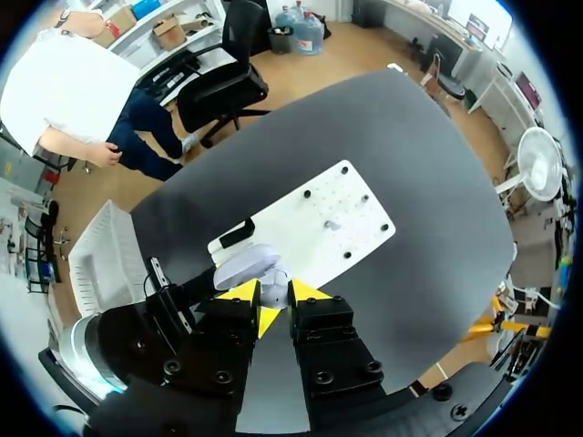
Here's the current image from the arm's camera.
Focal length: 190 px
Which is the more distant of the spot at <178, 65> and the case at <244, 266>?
The spot at <178, 65>
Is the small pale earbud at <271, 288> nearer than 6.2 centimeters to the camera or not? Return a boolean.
False
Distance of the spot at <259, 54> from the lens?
152.9 centimeters
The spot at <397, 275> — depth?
27.8 centimeters
